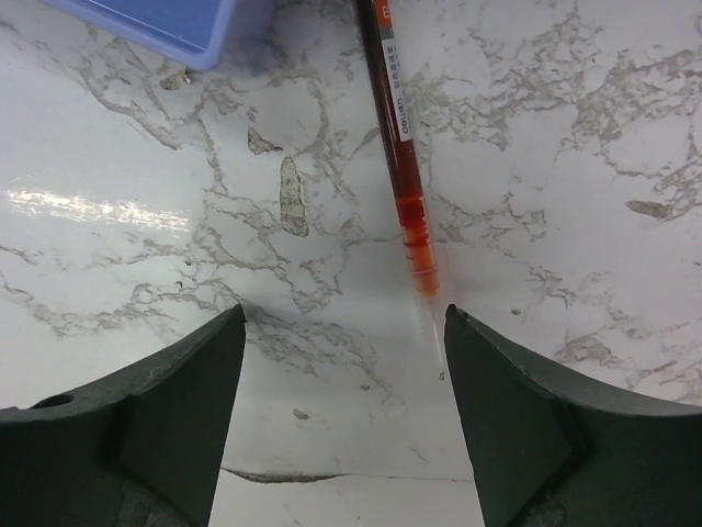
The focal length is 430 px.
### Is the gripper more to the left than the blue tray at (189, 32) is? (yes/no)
No.

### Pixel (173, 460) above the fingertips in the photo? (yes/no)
No.

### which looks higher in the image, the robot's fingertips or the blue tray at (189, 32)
The blue tray at (189, 32).

